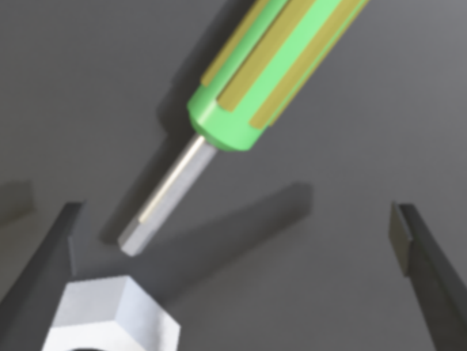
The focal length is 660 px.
pre-approach TCP alignment for the screwdriver ... 0.008 meters right / 0.036 meters up.
lateral move to align with the nut ... 0.033 meters left.
fingertips to the screwdriver along approach axis ... 0.011 meters.
the point at x=380, y=87 gripper-relative location ... 0.035 meters right / 0.020 meters up / 0.029 meters forward.
depth at the nut ... 0.168 meters.
